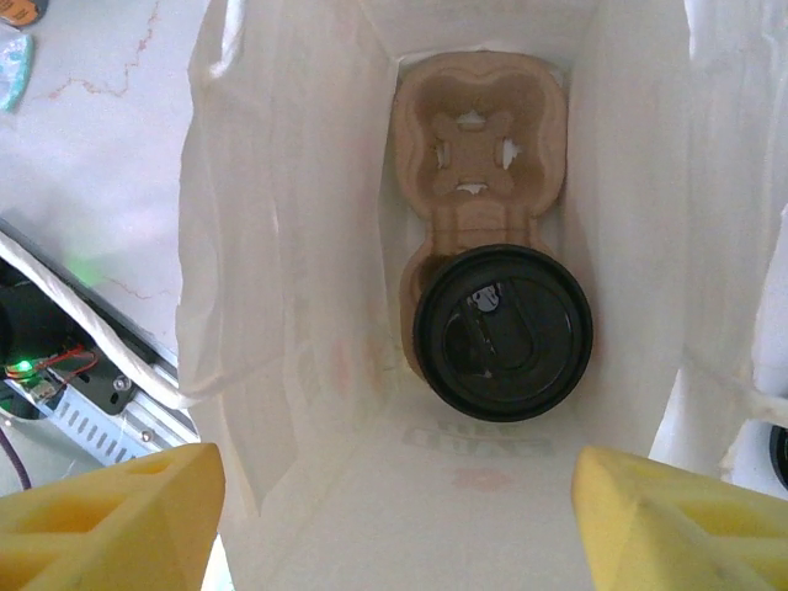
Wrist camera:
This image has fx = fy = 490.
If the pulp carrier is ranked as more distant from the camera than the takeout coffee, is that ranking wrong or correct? correct
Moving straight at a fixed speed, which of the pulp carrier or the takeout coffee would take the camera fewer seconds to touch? the takeout coffee
